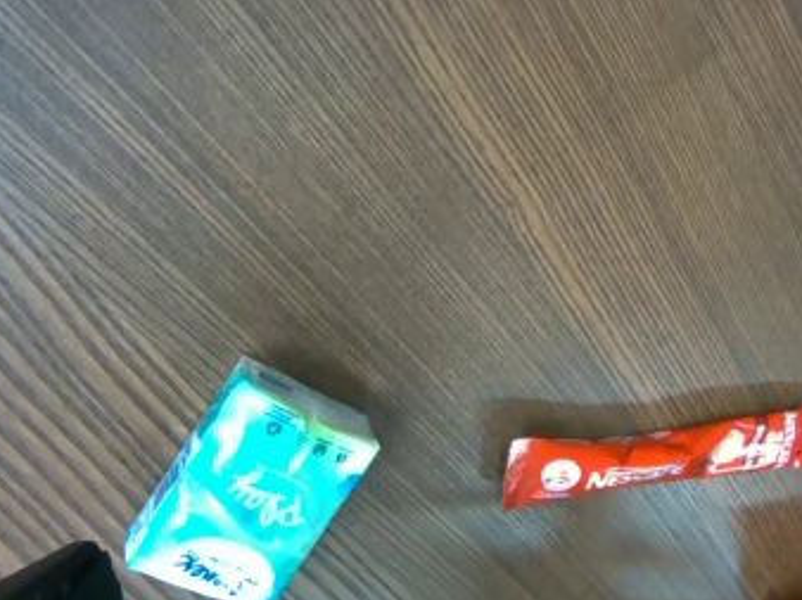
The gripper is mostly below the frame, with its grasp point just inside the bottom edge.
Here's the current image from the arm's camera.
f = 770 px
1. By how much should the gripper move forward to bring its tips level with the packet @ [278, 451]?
129 mm along the approach axis.
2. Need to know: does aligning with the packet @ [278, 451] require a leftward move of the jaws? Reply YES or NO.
YES
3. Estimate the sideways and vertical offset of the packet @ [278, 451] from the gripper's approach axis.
It's 71 mm to the left and 75 mm down in the gripper's frame.
